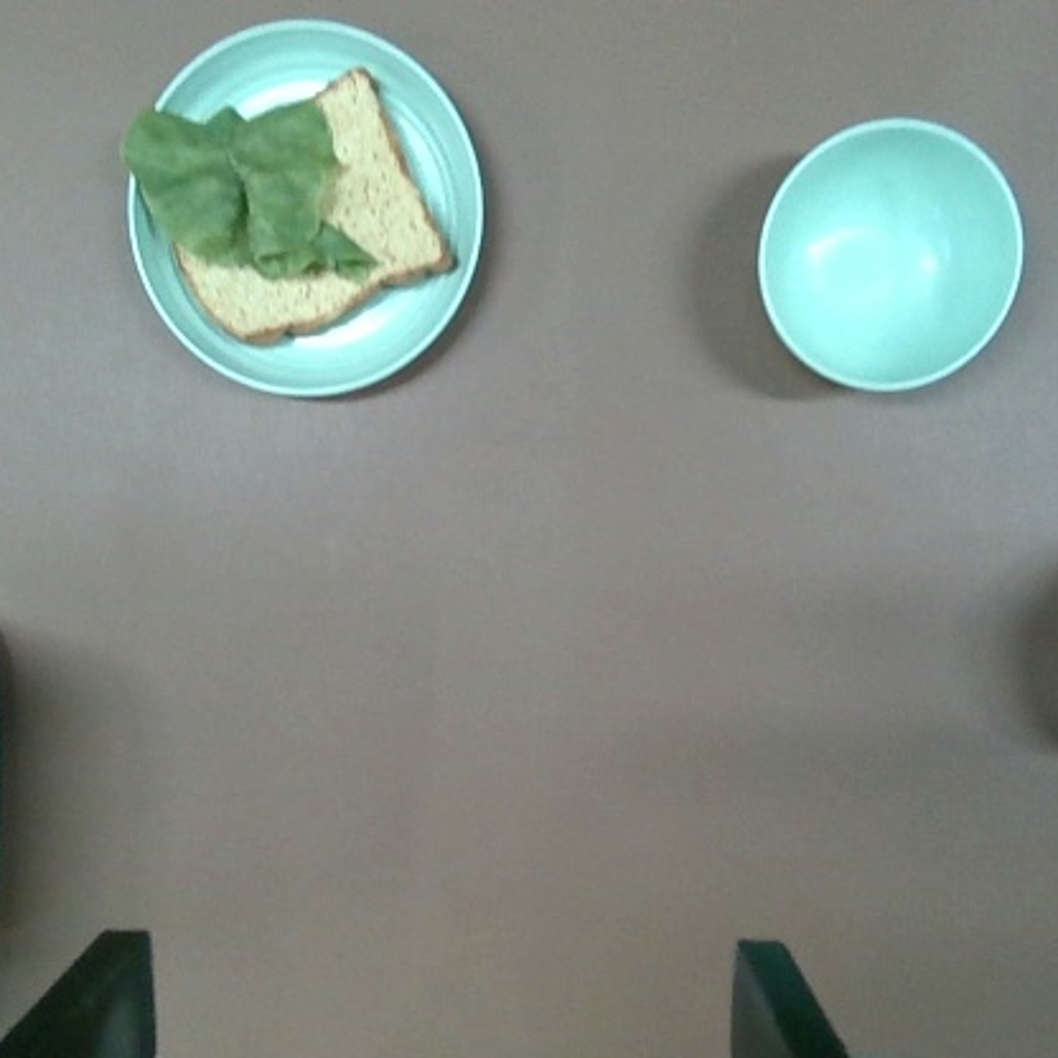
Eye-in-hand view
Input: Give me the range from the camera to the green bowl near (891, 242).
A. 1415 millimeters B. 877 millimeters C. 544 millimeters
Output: C.
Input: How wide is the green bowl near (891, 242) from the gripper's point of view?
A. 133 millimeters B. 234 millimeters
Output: A.
